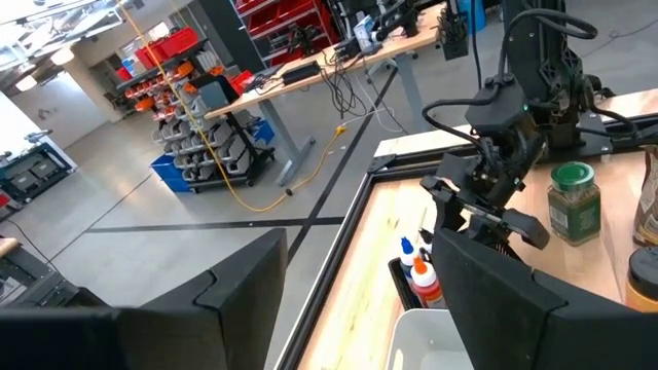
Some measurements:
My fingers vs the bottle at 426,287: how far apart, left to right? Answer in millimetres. right by 99 millimeters
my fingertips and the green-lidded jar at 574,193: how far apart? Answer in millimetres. 405 millimeters
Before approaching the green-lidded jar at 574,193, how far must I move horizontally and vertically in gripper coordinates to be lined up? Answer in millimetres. right by 283 millimeters and down by 87 millimeters
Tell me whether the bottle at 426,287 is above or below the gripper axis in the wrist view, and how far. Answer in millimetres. down by 186 millimeters
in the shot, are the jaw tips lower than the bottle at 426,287 no
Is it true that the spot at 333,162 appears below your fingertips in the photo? no
